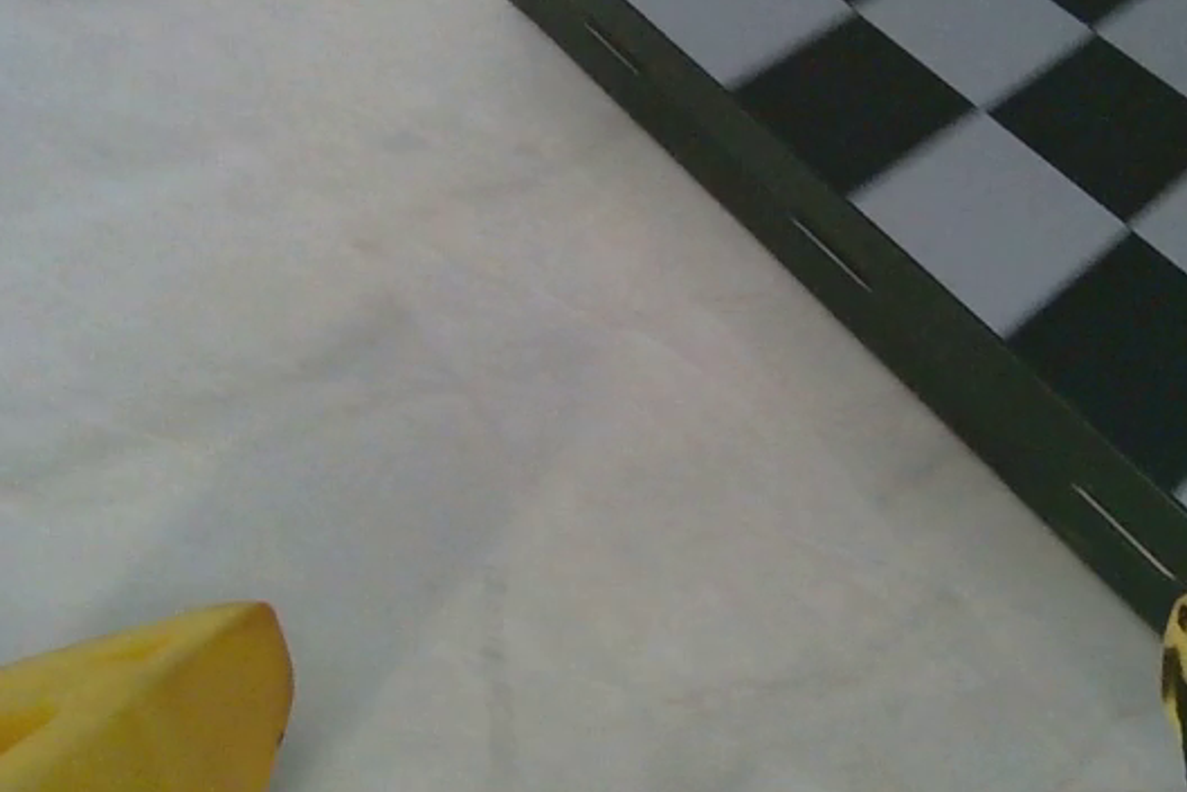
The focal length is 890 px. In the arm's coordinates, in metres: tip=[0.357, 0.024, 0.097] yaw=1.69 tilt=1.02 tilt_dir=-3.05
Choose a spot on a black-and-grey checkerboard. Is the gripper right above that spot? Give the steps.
Black-and-grey checkerboard: at (1057, 131)
Going straight down, the gripper lands at: (699, 743)
Gap right in the image ≈ 0.076 m
Gap up in the image ≈ 0.115 m
Image right, in the arm's axes = (cos(yaw), sin(yaw)) = (cos(1.69), sin(1.69)) = (-0.119, 0.993)
Image up, in the arm's axes = (-sin(yaw), cos(yaw)) = (-0.993, -0.119)
Move = gap right × image right + gap up × image up = 0.076 × (-0.119, 0.993) + 0.115 × (-0.993, -0.119) = (-0.123, 0.062) m
New position = tip + move = (0.357, 0.024) + (-0.123, 0.062) = (0.234, 0.086) m
Distance to move = √((-0.123)² + 0.062²) = 0.138 m
Lined up (within 0.02 m)? 0.138 ≥ 0.02, so no
